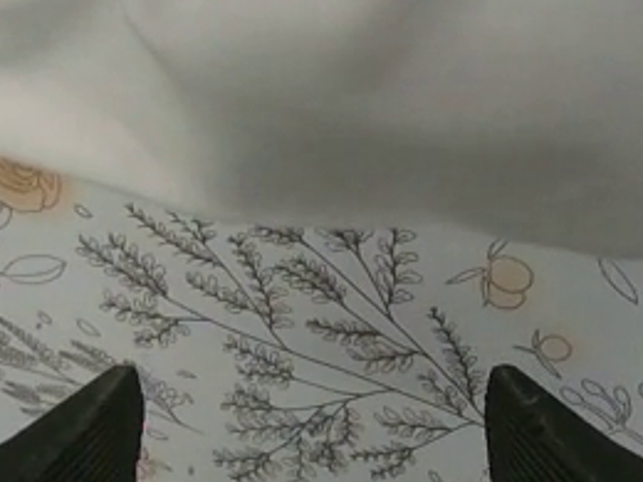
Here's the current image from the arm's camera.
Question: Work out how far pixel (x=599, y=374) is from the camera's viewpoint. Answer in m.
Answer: 0.210

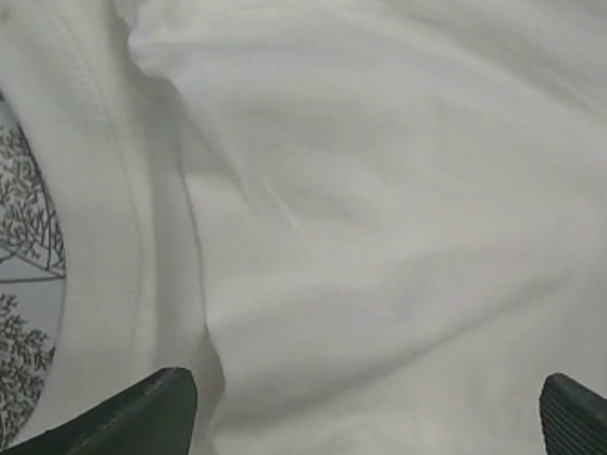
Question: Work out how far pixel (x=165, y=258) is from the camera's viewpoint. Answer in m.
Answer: 0.217

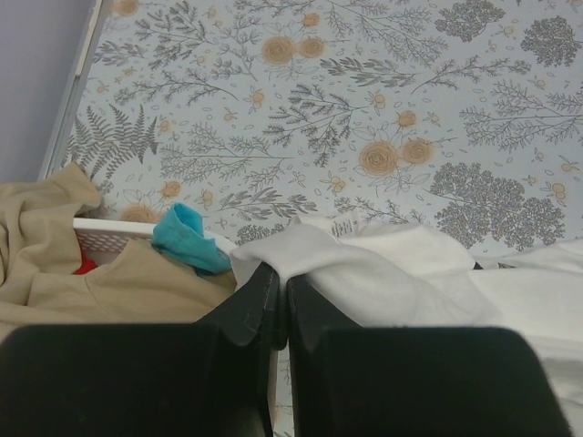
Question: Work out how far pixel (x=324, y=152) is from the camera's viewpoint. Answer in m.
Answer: 0.393

